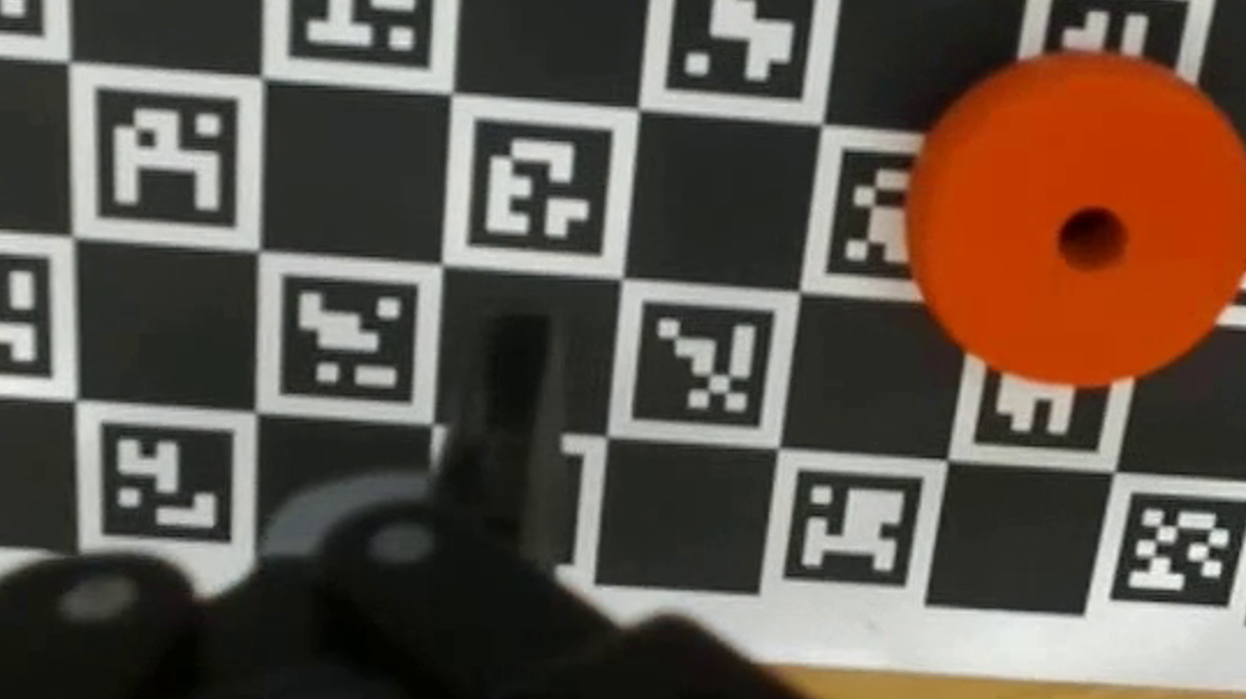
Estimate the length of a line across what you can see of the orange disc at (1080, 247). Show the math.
True size ≈ 3.7 cm
Opposite edges: (1080, 54), (1080, 385)
Apparent size = 385 − 54 = 331 px
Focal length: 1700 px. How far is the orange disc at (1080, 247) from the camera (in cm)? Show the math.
Distance = focal length × true size ÷ apparent size = 1700 × 3.7 ÷ 331 = 19.0 cm
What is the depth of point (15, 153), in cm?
18.1
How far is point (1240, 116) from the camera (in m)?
0.19
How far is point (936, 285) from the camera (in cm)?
18.1
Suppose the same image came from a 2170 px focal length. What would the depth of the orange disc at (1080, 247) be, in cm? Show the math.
Distance = focal length × true size ÷ apparent size = 2170 × 3.7 ÷ 331 = 24.3 cm
